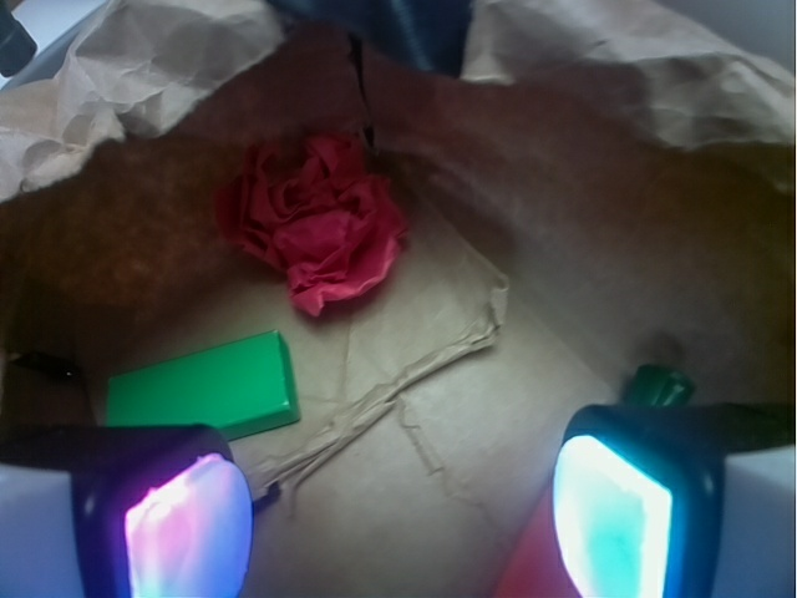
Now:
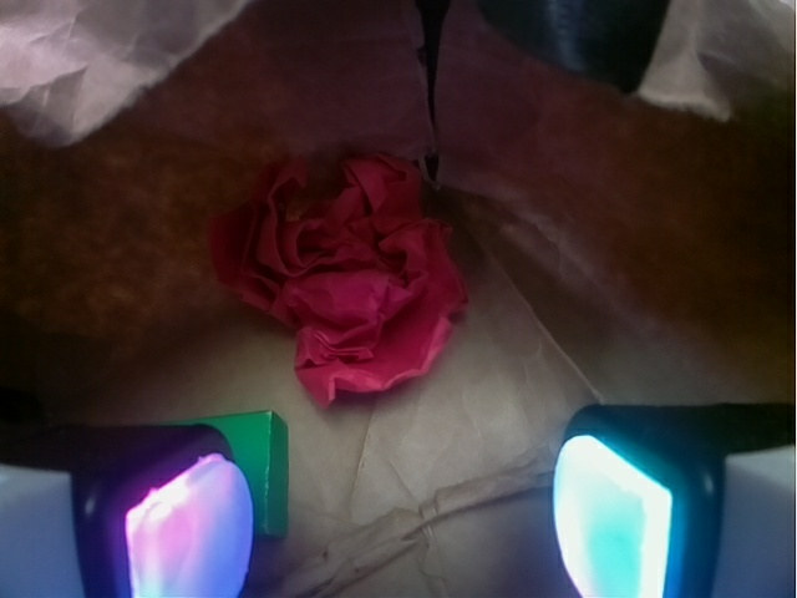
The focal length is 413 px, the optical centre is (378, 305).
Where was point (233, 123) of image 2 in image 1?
[219, 119]
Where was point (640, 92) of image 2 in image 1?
[462, 77]
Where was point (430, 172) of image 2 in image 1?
[368, 140]
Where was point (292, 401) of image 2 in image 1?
[289, 327]
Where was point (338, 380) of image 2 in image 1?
[324, 293]
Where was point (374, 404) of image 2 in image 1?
[351, 318]
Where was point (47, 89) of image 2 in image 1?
[144, 104]
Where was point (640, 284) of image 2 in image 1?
[530, 202]
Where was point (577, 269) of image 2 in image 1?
[486, 200]
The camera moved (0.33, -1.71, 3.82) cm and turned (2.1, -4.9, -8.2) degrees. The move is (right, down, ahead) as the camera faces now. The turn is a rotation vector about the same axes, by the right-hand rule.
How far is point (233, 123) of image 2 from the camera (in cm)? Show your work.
Same point in image 1: (219, 119)
Lens distortion: small
Corrected for the turn = (219, 119) rotated by (-2.1, 4.9, 8.2) degrees = (286, 124)
Shift in x = 286 - 233 = 53 px
Pixels from centre = 286 - 378 = -92 px
Depth = (focal length * move right - pixels from centre * move ahead) / shift = (413 * 0.33 - (-92) * 3.82) / 53 = (136.29 - (-351.44)) / 53 = 487.73 / 53 = 9.2 cm
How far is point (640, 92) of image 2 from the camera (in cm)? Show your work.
Same point in image 1: (462, 77)
Lens distortion: too large to triangulate
Estimated depth: about 3.8 cm
